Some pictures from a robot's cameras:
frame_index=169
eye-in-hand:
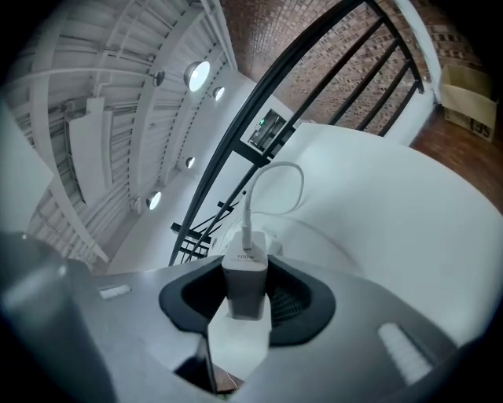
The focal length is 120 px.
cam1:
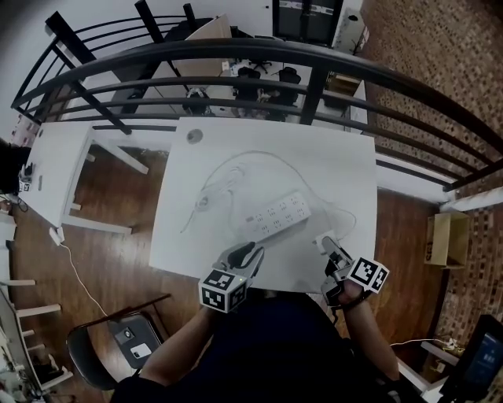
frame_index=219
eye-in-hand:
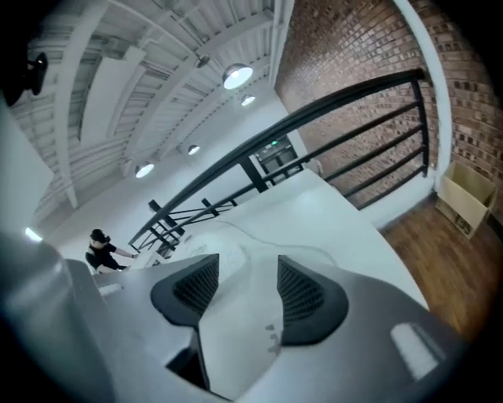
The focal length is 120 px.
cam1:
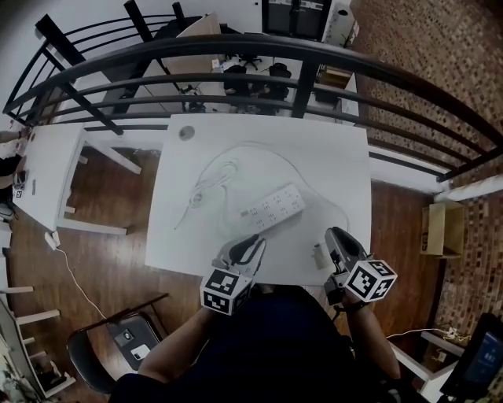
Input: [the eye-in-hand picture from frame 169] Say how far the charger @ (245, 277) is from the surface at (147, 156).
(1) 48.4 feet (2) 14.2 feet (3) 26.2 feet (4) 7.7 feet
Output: 2
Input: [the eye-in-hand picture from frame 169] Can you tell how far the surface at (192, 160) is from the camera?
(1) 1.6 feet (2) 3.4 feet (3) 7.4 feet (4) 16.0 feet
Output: 4
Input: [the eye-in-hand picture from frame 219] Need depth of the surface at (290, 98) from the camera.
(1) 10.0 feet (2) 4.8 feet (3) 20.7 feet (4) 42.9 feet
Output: 1
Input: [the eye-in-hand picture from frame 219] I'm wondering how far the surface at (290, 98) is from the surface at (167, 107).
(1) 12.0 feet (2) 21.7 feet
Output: 1
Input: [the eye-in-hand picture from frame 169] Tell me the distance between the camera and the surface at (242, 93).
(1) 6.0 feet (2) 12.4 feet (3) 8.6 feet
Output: 2
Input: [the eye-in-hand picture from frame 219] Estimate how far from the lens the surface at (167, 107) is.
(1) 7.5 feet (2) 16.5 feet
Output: 1
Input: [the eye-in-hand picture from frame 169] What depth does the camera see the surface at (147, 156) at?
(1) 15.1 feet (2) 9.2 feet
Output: 2
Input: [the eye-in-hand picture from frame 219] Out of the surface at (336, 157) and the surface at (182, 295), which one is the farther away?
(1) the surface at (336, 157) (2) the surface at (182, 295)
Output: 1
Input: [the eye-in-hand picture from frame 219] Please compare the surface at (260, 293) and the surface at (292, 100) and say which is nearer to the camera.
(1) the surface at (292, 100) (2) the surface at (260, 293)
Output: 2
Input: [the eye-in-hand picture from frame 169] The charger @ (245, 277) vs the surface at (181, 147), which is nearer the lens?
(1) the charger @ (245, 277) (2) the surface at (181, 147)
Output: 1
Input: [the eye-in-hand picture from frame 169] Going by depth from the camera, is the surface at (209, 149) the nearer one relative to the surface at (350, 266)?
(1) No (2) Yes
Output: 1
